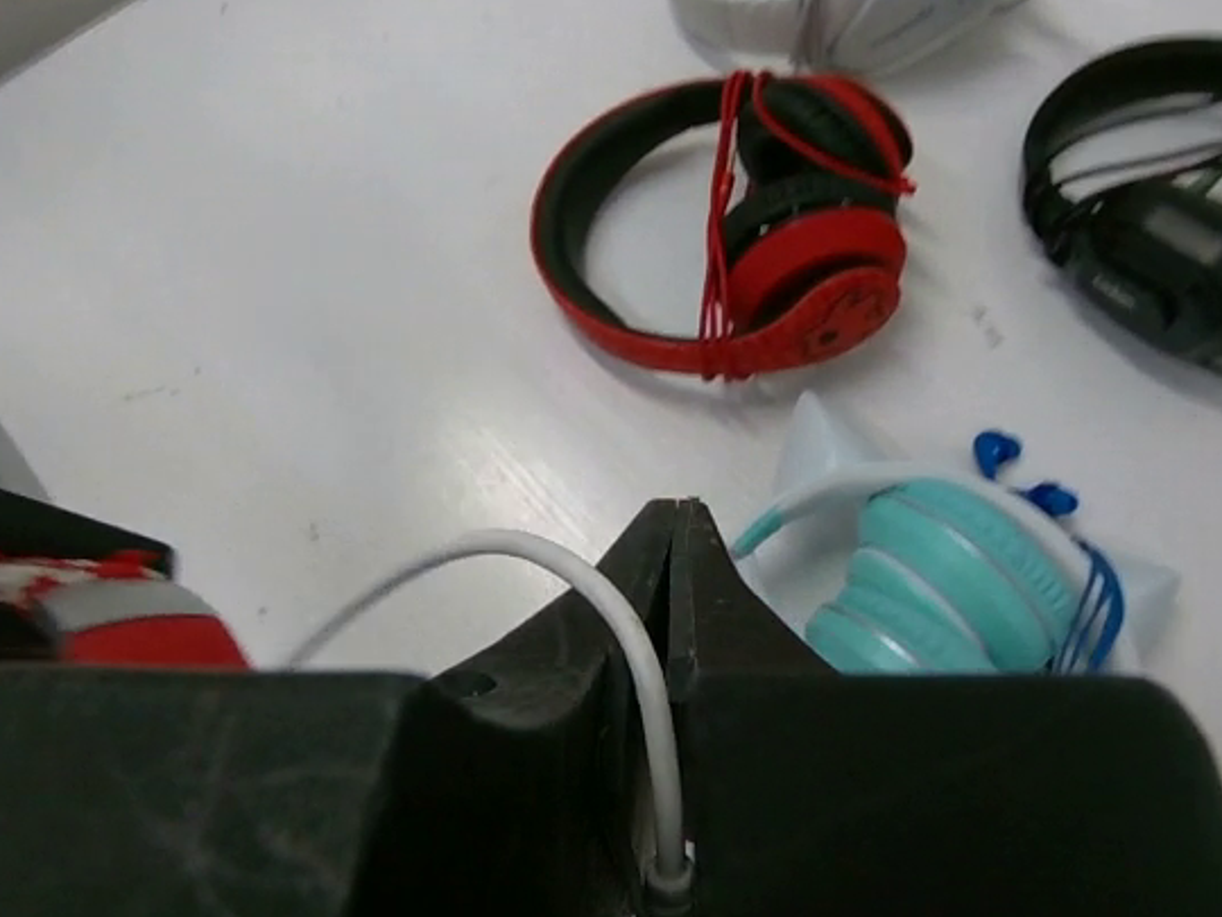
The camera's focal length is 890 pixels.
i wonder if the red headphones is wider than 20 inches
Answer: No.
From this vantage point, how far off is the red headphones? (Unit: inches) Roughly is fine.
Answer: 14 inches.
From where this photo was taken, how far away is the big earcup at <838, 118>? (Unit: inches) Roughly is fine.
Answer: 15 inches.
